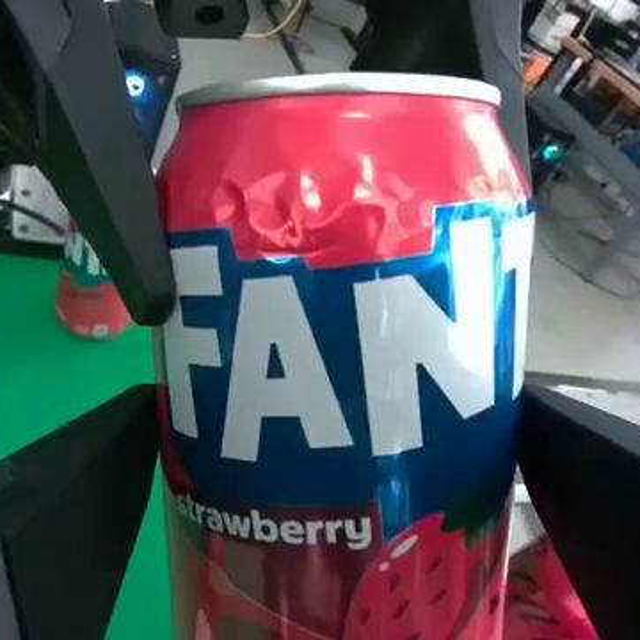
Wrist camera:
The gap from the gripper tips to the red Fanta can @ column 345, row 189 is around two inches.
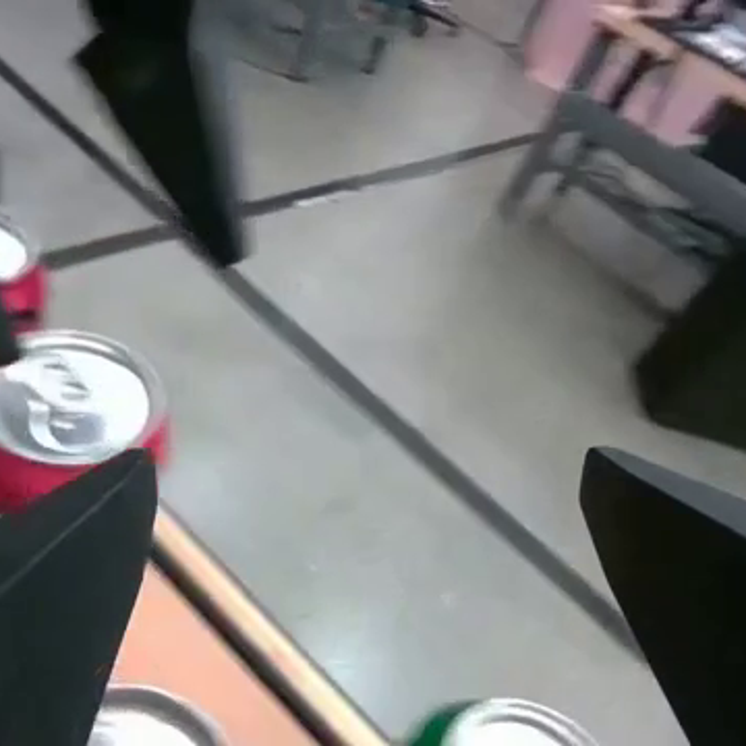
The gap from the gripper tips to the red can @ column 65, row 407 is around five inches.
